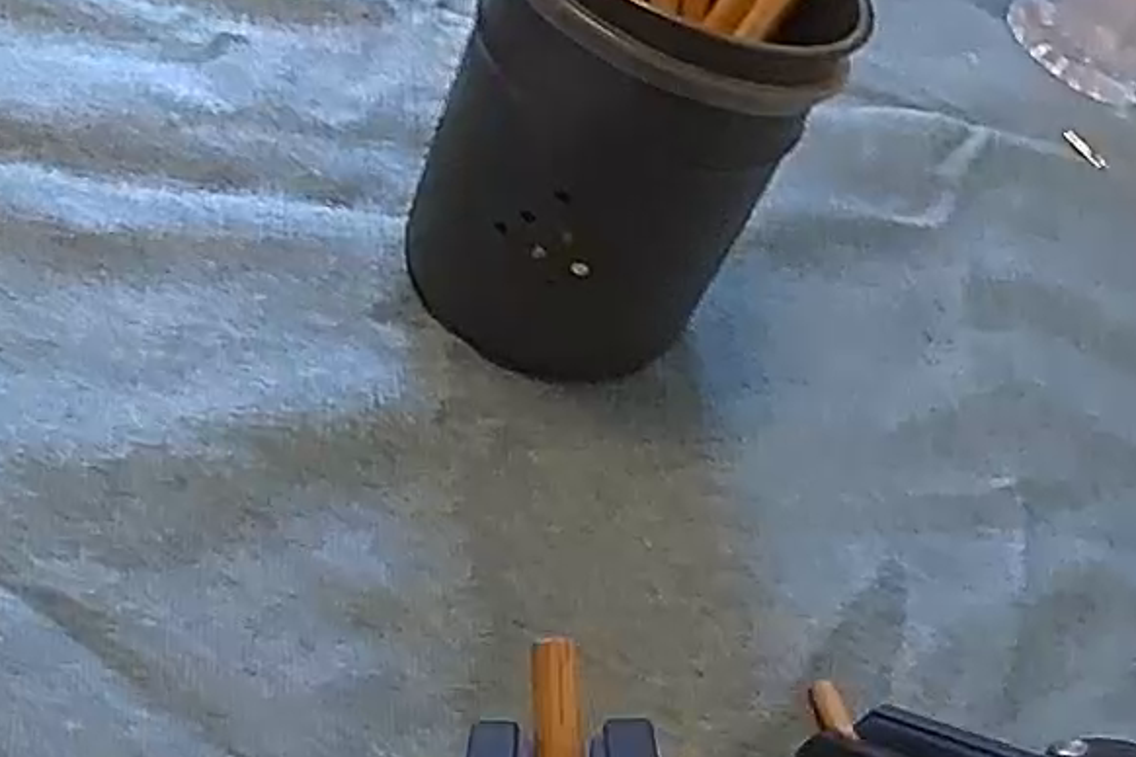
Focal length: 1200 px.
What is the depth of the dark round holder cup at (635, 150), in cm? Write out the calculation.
Real span ≈ 7.0 cm
Opposite edges: (451, 92), (764, 191)
Apparent span = √((764 − 451)² + (191 − 92)²) = 328 px
Distance from the camera = focal length × real span ÷ apparent span = 1200 × 7.0 ÷ 328 = 25.6 cm
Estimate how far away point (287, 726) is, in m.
0.21
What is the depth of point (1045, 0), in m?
0.51
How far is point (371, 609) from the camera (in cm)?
23.1
